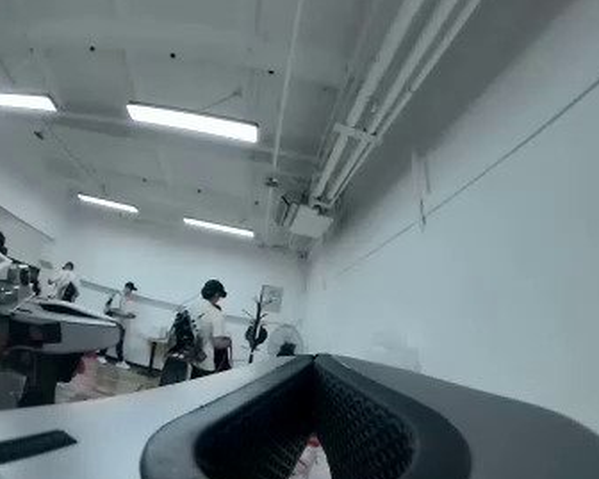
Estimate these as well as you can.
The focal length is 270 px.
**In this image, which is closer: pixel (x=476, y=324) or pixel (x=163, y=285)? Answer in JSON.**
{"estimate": "pixel (x=476, y=324)"}

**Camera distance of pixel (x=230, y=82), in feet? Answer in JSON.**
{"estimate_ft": 8.3}

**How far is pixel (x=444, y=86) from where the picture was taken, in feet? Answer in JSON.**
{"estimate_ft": 5.2}

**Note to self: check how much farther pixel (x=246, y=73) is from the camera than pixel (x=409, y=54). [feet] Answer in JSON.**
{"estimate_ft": 4.0}

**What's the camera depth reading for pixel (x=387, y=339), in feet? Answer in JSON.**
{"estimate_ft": 5.0}

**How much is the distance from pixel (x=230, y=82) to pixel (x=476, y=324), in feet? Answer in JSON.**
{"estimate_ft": 9.7}

